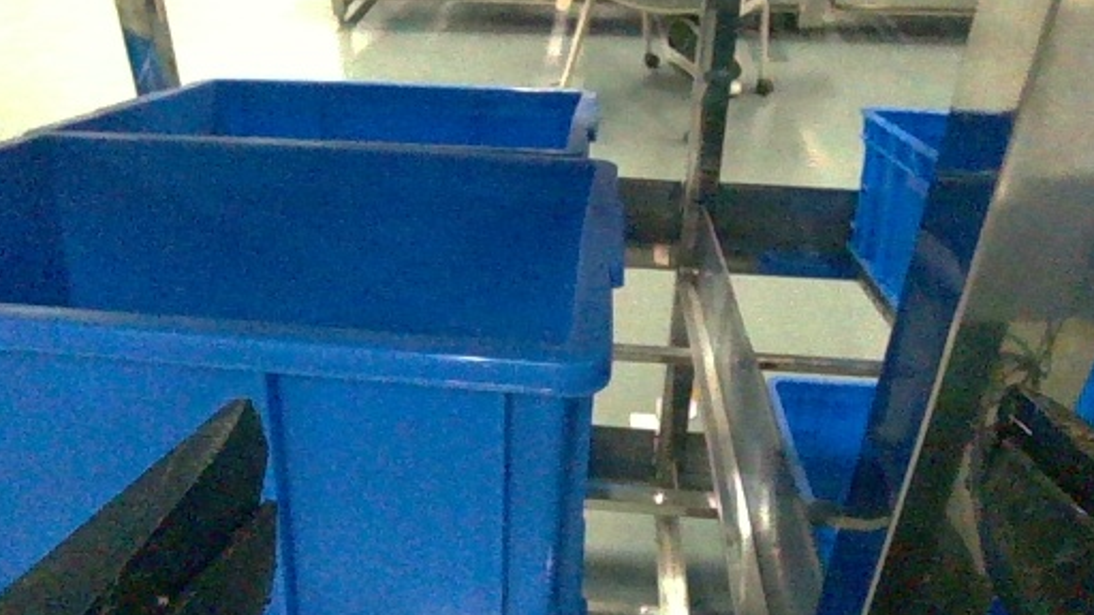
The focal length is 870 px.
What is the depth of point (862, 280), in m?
0.98
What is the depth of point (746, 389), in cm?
64.5
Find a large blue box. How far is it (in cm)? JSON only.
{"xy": [366, 112], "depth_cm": 101.3}
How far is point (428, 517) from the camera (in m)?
0.37
